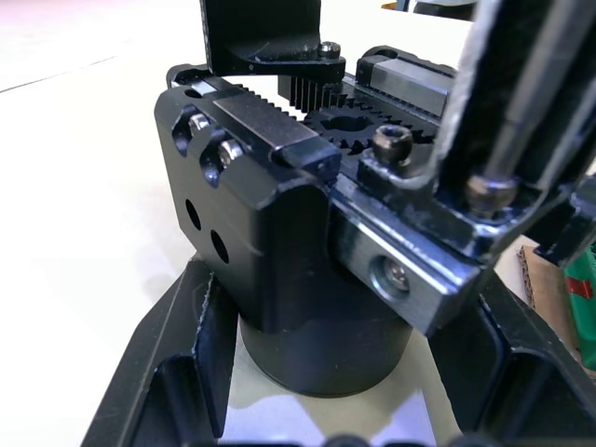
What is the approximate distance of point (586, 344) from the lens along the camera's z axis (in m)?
0.10

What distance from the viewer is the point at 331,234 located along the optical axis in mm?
57

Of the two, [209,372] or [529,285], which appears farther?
[529,285]

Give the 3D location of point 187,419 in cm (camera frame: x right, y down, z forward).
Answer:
(-1.9, 3.4, 6.2)

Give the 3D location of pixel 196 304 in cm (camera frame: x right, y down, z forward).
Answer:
(-1.8, 1.5, 6.6)

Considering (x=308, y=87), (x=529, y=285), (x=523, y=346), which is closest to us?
(x=523, y=346)

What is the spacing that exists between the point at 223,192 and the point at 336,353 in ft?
0.14

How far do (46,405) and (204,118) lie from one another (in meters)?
0.07

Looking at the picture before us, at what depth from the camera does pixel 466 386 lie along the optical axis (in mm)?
69

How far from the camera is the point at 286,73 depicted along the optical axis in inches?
3.16

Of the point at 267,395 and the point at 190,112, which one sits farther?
the point at 267,395

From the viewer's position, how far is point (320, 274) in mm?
60

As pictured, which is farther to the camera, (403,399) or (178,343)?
(403,399)

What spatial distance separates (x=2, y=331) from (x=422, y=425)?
0.351 feet

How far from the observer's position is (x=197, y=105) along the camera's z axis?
6.6cm

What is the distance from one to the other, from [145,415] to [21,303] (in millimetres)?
70

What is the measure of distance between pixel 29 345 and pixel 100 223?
0.152 ft

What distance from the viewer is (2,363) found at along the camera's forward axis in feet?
0.28

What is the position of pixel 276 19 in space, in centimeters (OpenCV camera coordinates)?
(-0.5, -4.4, 7.8)

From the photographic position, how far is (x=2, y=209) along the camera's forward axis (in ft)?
0.41

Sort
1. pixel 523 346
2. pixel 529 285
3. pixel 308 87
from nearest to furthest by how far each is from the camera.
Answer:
pixel 523 346 → pixel 308 87 → pixel 529 285

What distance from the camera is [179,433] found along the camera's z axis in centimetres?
6.1
